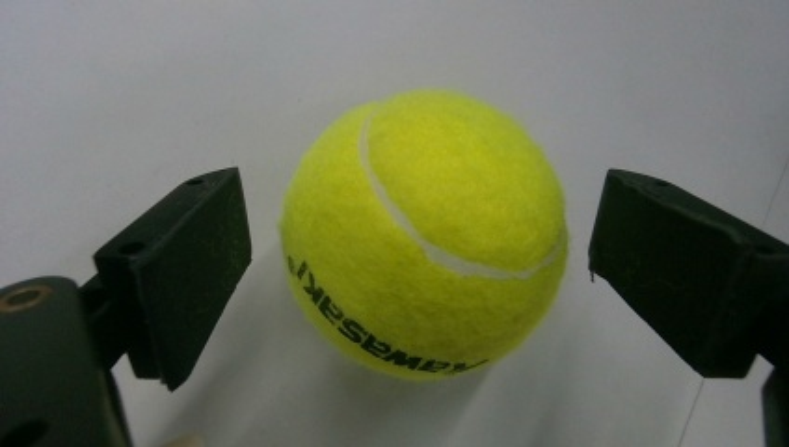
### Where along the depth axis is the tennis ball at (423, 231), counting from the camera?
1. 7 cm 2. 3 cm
1. 7 cm

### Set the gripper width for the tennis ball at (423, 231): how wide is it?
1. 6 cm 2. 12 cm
1. 6 cm

